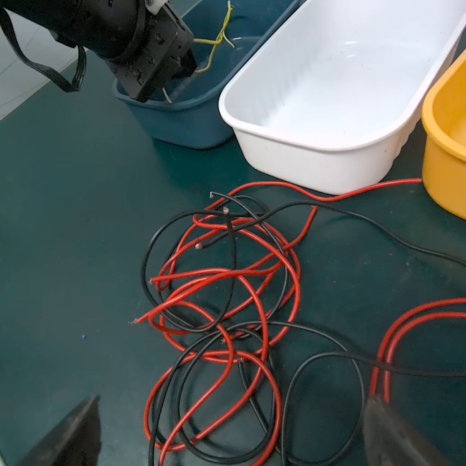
> If this photo were printed as a transparency, would the white plastic tub at <320, 106> appear on the left or right when viewed face-up?
right
> If only the left half of the picture were blacked out, would the white plastic tub at <320, 106> be mostly blacked out too?
no
